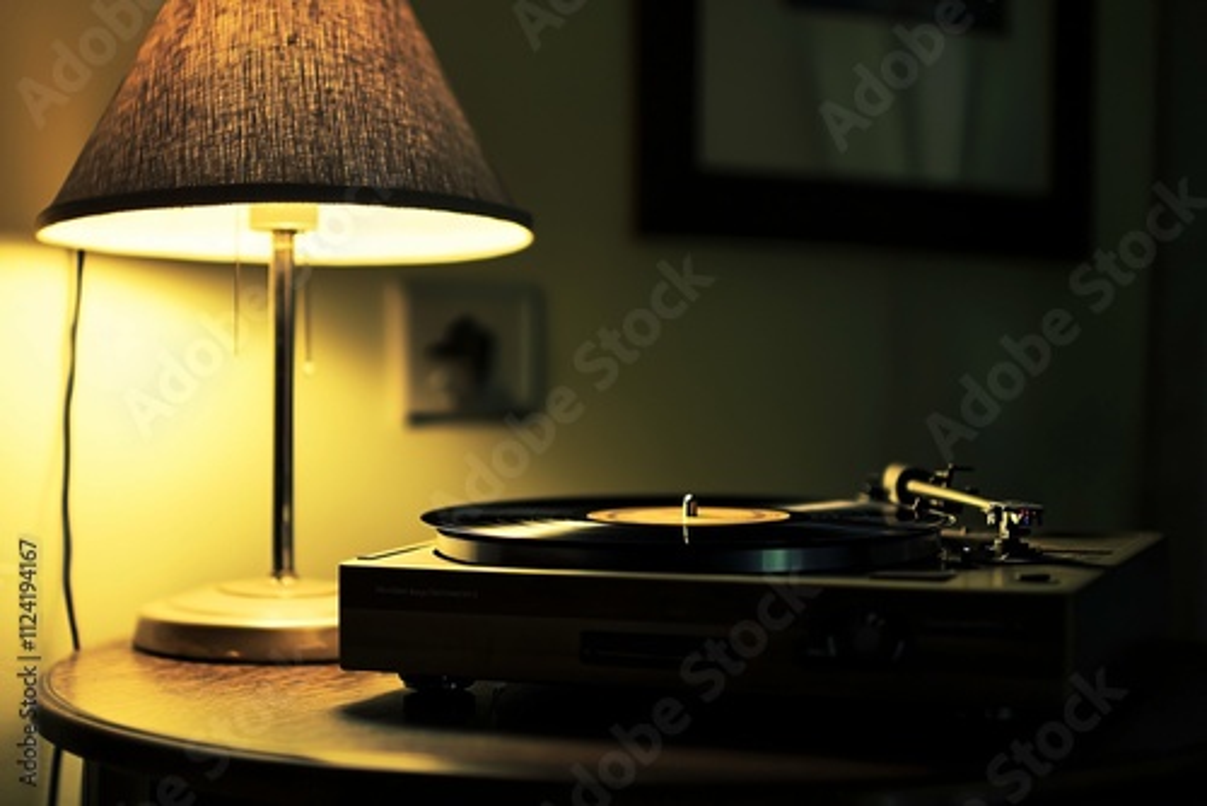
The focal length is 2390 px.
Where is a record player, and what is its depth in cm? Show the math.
Location: (761, 594)
Edge pixels: (341, 594), (1159, 594)
Size in pixels = 1159 - 341 = 818 px
Real size ≈ 46.0 cm
Distance = focal length · real size / size in pixels = 2390 · 46.0 / 818 = 134.4 cm
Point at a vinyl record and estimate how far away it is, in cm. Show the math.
Location: (684, 534)
Edge pixels: (423, 520), (935, 534)
Size in pixels = √((935 - 423)² + (534 - 520)²) = 512 px
Real size ≈ 29.8 cm
Distance = focal length · real size / size in pixels = 2390 · 29.8 / 512 = 139.1 cm
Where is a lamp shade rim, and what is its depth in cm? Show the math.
Location: (278, 199)
Edge pixels: (37, 218), (529, 213)
Size in pixels = √((529 - 37)² + (218 - 213)²) = 492 px
Real size ≈ 29.7 cm
Distance = focal length · real size / size in pixels = 2390 · 29.7 / 492 = 144.3 cm
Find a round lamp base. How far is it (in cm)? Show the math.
Location: (245, 623)
Edge pixels: (136, 628), (336, 618)
Size in pixels = √((336 - 136)² + (628 - 618)²) = 200 px
Real size ≈ 13.0 cm
Distance = focal length · real size / size in pixels = 2390 · 13.0 / 200 = 155.3 cm
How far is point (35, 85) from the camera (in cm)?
168.4
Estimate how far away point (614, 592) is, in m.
1.333
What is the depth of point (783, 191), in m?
2.028
